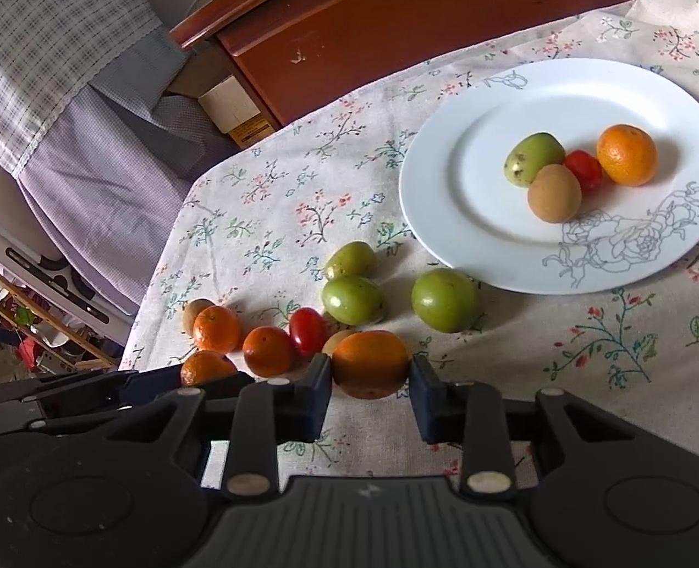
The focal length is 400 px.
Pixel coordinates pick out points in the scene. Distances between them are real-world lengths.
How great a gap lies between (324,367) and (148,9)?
2.349 ft

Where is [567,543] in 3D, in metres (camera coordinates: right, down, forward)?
(0.029, 0.035, 0.041)

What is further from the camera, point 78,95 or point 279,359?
point 78,95

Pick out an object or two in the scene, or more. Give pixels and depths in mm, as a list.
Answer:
- white round plate [484,119]: 260 mm

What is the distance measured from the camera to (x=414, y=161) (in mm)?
259

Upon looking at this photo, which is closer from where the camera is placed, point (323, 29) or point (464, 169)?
point (464, 169)

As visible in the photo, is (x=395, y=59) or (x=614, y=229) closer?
(x=614, y=229)

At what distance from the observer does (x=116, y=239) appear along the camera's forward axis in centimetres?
59.3

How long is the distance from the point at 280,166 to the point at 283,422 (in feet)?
1.059

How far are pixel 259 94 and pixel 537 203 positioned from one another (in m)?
0.325

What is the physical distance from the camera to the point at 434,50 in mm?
329

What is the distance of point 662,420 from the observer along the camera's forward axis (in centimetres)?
11.8

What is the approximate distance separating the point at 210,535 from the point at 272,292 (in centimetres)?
23.7

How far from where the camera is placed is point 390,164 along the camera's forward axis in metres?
0.293

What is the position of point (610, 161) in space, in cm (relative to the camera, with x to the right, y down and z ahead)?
(13.2, -6.1, 17.0)

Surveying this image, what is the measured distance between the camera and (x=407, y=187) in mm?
247

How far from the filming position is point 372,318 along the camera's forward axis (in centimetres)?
21.0

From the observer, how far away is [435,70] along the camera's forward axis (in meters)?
0.329
